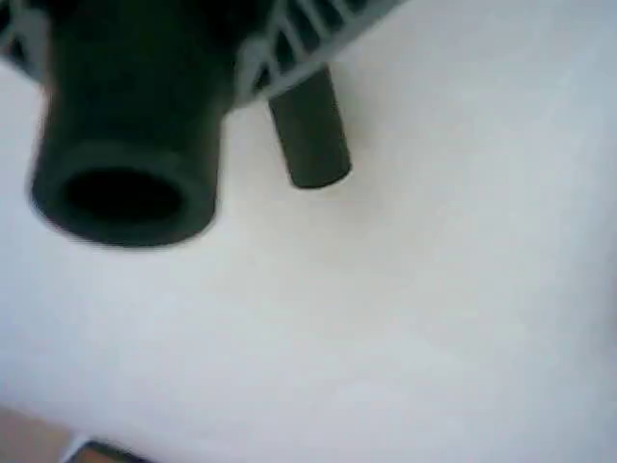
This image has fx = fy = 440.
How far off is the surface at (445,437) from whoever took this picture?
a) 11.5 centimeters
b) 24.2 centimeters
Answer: b
